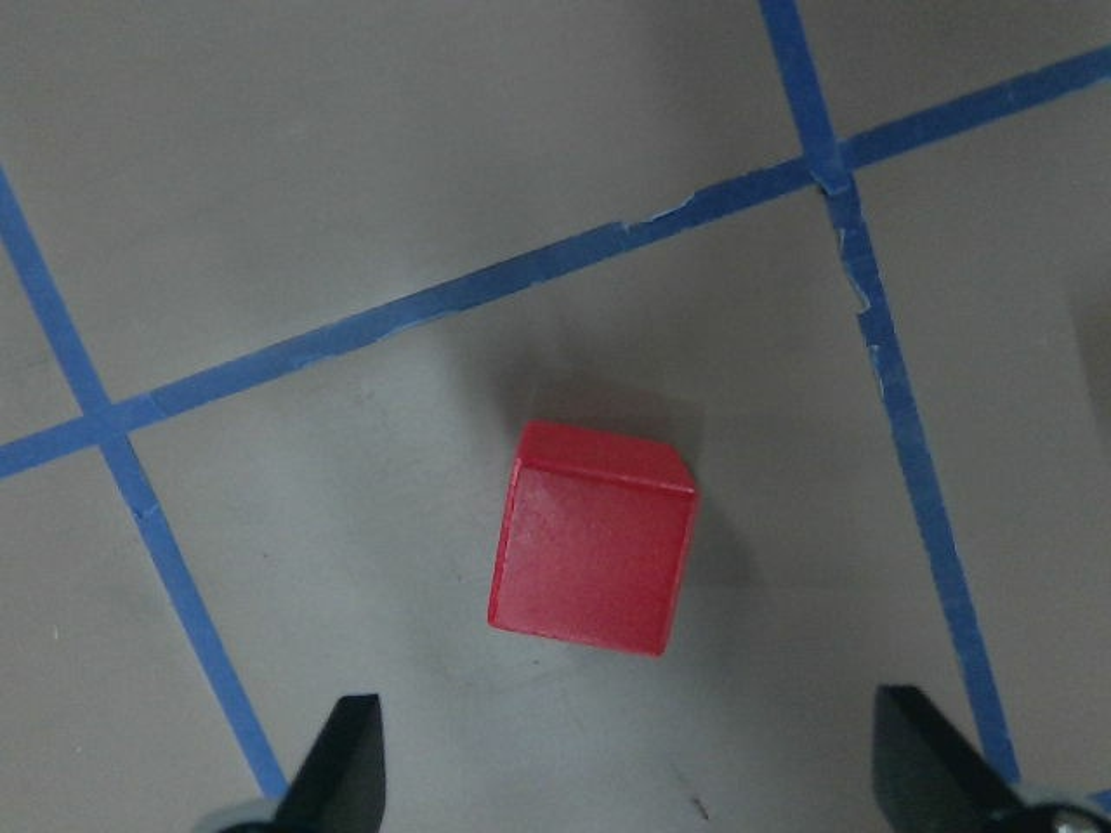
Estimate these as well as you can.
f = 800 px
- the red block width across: 1.9 inches
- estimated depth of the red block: 8.2 inches
